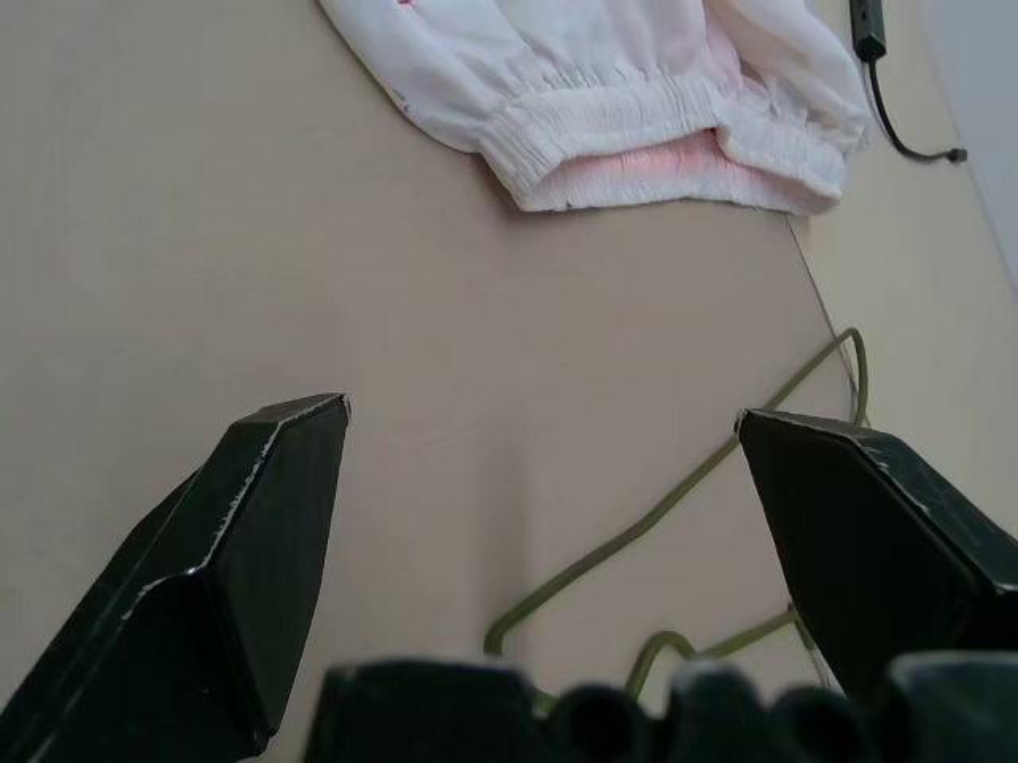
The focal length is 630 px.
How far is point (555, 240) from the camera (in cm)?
23.1
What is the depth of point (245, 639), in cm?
6.1
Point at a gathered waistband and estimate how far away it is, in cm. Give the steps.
Location: (621, 126)
Endpoints: (662, 77), (662, 198)
Apparent size = 198 - 77 = 121 px
True size ~ 4.7 cm
Distance = focal length * true size / apparent size = 630 * 4.7 / 121 = 24.5 cm
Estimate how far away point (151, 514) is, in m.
0.062
